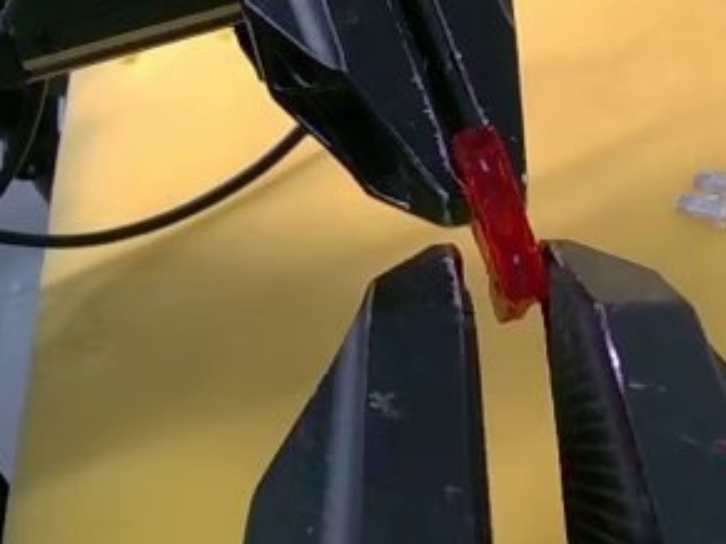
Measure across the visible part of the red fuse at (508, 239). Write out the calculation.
Physical size ≈ 1.9 cm
Edge pixels: (476, 127), (528, 307)
Size in the image = √((528 - 476)² + (307 - 127)²) = 187 px
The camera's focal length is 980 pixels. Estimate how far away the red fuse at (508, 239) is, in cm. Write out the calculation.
Distance = focal length × physical size / size in the image = 980 × 1.9 / 187 = 10.0 cm
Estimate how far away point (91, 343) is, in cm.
35.7
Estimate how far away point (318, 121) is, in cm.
13.0
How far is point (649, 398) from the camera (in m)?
0.068
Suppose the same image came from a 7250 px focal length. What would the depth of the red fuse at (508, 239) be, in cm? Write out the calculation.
Distance = focal length × physical size / size in the image = 7250 × 1.9 / 187 = 73.7 cm
